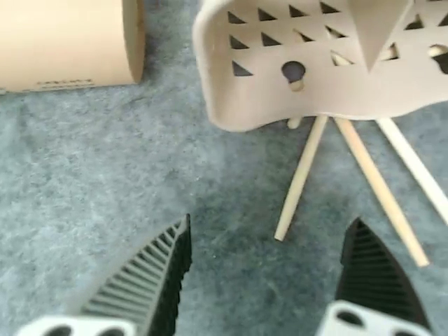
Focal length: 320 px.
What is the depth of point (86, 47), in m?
0.12
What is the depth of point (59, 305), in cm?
13.5
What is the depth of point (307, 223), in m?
0.14
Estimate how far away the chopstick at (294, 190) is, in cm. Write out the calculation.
True size ~ 6.0 cm
Edges: (277, 240), (321, 116)
Size in the image = sqrt((321 - 277)**2 + (240 - 116)**2) = 132 px
Distance = focal length * true size / size in the image = 320 * 6.0 / 132 = 14.5 cm
